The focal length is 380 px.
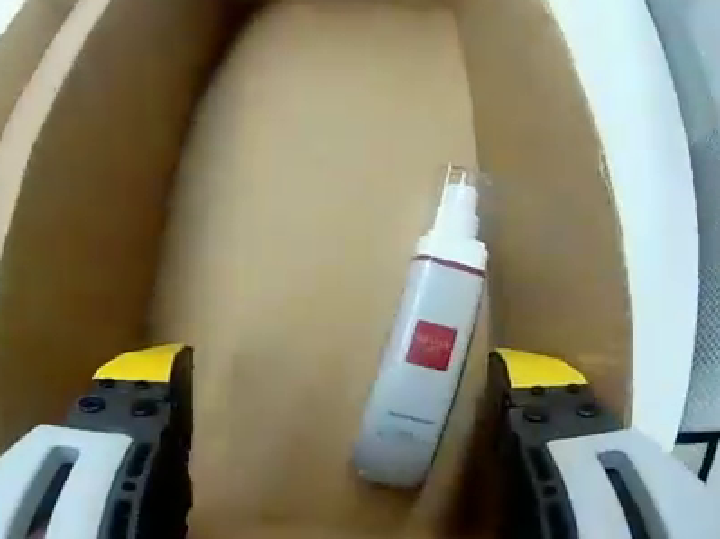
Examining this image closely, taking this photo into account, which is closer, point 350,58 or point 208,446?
point 208,446

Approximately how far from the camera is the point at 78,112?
9.1 centimetres

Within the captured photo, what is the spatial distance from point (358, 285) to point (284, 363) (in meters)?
0.04

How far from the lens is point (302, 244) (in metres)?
0.16

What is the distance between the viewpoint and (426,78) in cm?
18.1

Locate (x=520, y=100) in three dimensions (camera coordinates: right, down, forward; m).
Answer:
(0.063, -0.062, 0.126)

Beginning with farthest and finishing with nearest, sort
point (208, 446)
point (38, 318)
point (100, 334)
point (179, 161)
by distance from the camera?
point (179, 161), point (208, 446), point (100, 334), point (38, 318)

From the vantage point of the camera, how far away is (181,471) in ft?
0.25

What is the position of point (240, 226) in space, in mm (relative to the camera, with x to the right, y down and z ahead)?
(-52, -18, 160)

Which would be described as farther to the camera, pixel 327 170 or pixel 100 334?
pixel 327 170

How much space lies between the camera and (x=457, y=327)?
0.13 m

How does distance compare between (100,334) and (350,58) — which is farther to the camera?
(350,58)

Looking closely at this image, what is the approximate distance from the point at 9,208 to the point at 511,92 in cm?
17.9

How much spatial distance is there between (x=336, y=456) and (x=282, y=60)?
0.20 m

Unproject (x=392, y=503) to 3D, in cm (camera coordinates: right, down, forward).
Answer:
(1.5, 10.0, 13.8)

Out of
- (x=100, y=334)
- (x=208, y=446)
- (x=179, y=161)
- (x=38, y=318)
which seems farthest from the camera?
(x=179, y=161)

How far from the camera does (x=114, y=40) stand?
99 mm

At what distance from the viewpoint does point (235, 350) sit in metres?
0.15

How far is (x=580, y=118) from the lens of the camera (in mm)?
91

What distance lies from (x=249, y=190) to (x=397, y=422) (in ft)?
0.38

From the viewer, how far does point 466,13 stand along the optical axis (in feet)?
0.55

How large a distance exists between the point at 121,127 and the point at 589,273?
0.17 meters

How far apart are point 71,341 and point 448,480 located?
15.1cm
